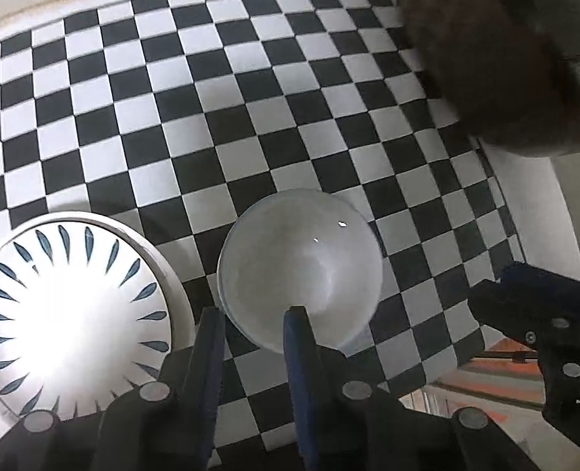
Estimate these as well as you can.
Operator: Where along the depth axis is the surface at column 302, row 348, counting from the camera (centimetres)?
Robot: That's 10.0 centimetres.
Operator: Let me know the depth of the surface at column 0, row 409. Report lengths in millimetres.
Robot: 224 millimetres.
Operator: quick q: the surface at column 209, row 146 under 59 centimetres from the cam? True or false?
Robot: True
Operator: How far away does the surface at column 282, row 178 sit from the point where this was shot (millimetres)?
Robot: It's about 357 millimetres away.
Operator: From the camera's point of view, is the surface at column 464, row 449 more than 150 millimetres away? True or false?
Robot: False
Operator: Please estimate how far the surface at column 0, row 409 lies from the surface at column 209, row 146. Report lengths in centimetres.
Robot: 30.6 centimetres
